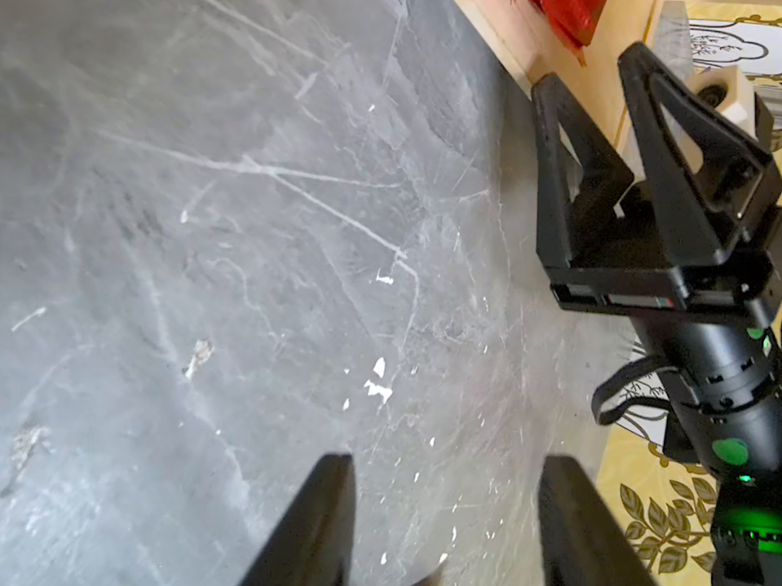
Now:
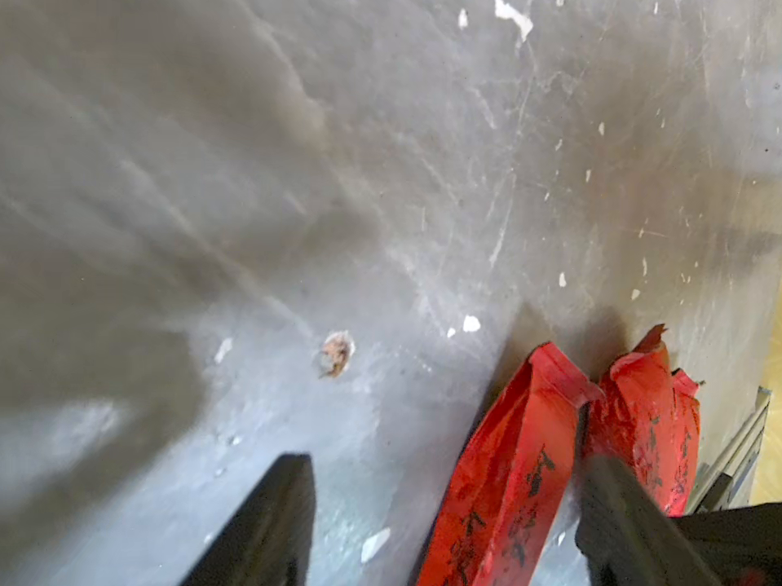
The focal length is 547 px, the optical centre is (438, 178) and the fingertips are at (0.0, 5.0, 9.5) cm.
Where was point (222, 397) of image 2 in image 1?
out of view
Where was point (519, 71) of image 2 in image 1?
[377, 423]
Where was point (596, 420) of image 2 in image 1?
out of view
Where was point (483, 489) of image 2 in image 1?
out of view
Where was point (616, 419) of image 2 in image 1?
out of view
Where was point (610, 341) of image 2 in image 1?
out of view
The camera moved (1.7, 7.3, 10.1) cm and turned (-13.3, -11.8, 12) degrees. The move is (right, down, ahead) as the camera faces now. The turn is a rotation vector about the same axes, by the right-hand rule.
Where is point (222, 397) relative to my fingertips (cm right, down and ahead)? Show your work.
Same point in image 1: out of view, so can't triangulate
Depth by eye ≈ 10.6 cm
Right of the camera ≈ -4.2 cm
Down from the camera ≈ 4.0 cm
From the fingertips = (right, down, depth) − fingertips = (-4.2, 4.0, 10.6) − (0.0, 5.0, 9.5) = (-4.2, -1.0, 1.1) cm
Between the fingers? maybe
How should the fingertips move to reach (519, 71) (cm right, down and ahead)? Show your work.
Same point in image 1: (377, 423)
Lens distortion: small, but non-square pixels can throw off triangulation
Depth by eye ≈ 16.4 cm
Right of the camera ≈ 2.4 cm
Down from the camera ≈ -3.0 cm
From the fingertips = (right, down, depth) − fingertips = (2.4, -3.0, 16.4) − (0.0, 5.0, 9.5) = (2.4, -8.0, 6.9) cm
Between the fingers? no
